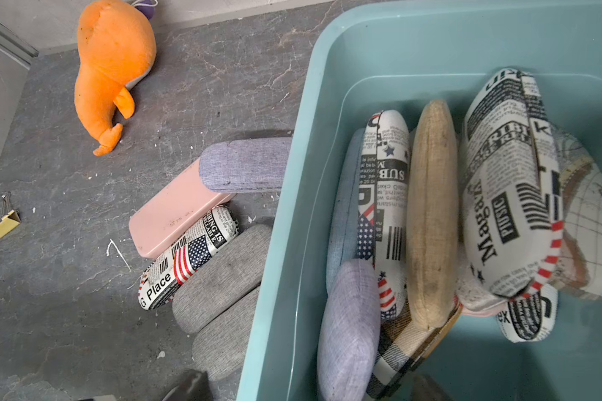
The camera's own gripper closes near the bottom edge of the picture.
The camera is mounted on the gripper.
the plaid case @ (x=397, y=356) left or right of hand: Right
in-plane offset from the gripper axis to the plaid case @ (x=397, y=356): 7.2 cm to the right and 11.9 cm down
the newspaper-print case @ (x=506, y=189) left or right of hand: Right
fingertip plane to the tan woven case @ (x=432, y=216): 10.9 cm
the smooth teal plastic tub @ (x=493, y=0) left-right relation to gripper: Right
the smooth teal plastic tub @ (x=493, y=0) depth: 18.2 cm
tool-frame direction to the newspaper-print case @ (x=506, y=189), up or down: Up
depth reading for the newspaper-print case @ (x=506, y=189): 15.3 cm
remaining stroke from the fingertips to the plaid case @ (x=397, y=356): 11.1 cm
